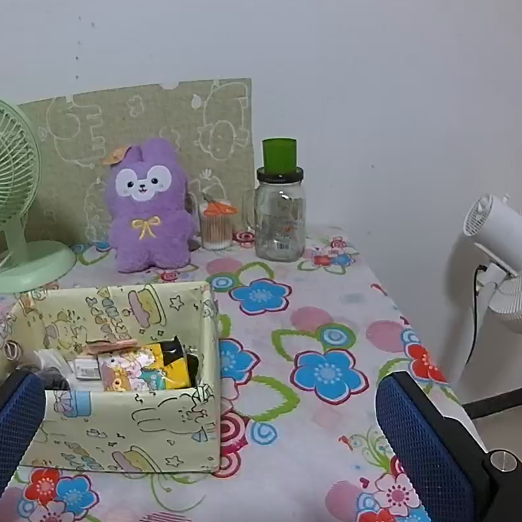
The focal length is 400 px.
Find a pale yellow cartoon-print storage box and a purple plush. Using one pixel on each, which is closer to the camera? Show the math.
Pale yellow cartoon-print storage box: pixel (95, 429), depth ≈ 26.0 cm
Purple plush: pixel (145, 192), depth ≈ 61.4 cm
Depths: 26.0 < 61.4
Closer: pale yellow cartoon-print storage box
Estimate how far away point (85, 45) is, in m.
0.599
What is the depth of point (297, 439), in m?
0.318
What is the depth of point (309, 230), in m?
0.727
